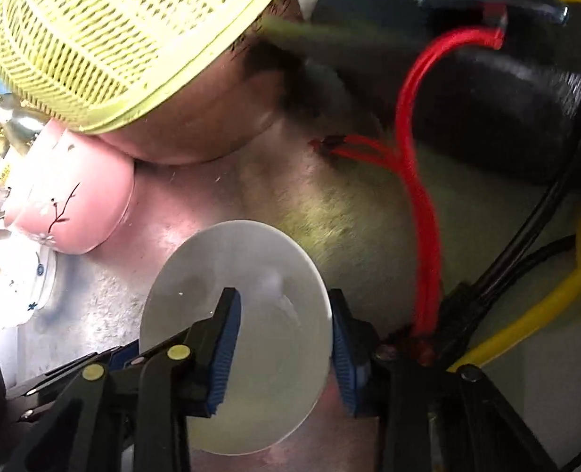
The range from the camera to point column 208, row 247 is 15 centimeters.
Given point column 168, row 283 and point column 209, row 189, the farther one from the lens is point column 209, row 189.
When point column 76, row 304 and point column 200, row 291 are compared by camera distance, the farther is point column 76, row 304.
Along the camera's viewing axis, point column 287, row 439 is 14 centimeters out.
The straight-line distance between point column 209, row 189 and point column 287, row 439 is 20 centimeters.
Along the camera's viewing axis, point column 173, row 120 is 17 centimeters out.
